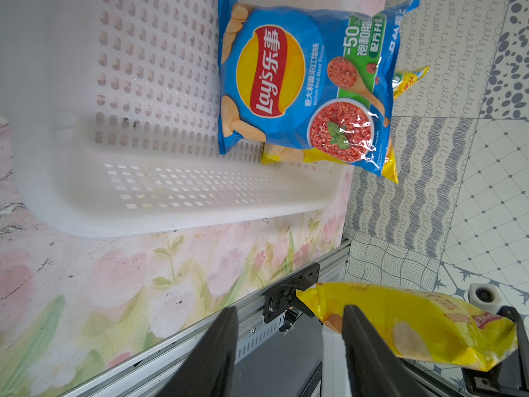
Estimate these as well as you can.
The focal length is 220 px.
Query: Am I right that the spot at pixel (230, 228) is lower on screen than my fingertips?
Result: no
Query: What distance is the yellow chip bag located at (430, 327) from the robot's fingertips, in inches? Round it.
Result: 7 inches
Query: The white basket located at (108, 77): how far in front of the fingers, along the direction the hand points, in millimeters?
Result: 161 millimeters
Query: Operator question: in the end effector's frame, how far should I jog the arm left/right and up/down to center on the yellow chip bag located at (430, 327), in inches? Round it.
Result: 5 inches right and 5 inches down
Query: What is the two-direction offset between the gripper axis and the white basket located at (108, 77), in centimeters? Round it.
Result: 16 centimeters left and 8 centimeters up
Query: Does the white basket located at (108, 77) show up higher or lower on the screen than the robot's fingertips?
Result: higher
